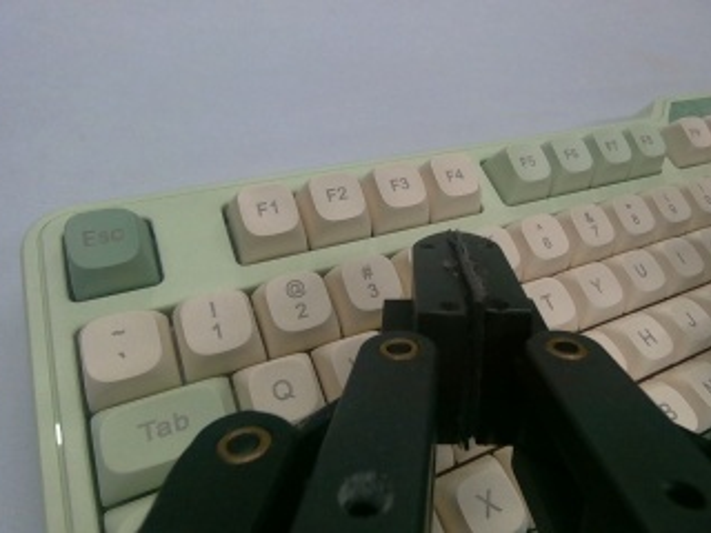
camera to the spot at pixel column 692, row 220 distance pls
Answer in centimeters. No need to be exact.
16 centimeters.
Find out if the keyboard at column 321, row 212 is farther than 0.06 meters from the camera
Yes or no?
Yes.
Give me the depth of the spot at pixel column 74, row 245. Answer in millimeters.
113 millimeters.
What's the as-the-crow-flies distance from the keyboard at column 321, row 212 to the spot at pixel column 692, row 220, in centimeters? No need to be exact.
13 centimeters.
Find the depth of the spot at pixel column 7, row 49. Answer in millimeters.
205 millimeters.
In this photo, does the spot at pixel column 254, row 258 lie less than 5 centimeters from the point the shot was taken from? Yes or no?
No.
